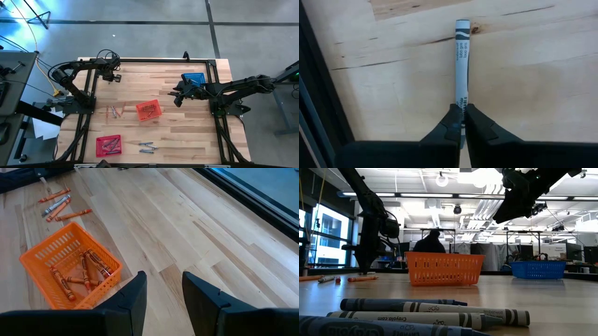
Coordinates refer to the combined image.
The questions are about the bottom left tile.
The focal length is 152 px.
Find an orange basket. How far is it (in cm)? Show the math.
Pixel: (33, 256)
Edges: (51, 235), (97, 302)
Size in the image = sqrt((97 - 51)**2 + (302 - 235)**2) = 81 px
Actual size ~ 15.1 cm
Distance from the camera = focal length * actual size / size in the image = 152 * 15.1 / 81 = 28.3 cm
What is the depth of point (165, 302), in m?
0.260
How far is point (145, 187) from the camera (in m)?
0.432
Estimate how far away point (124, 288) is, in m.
0.076
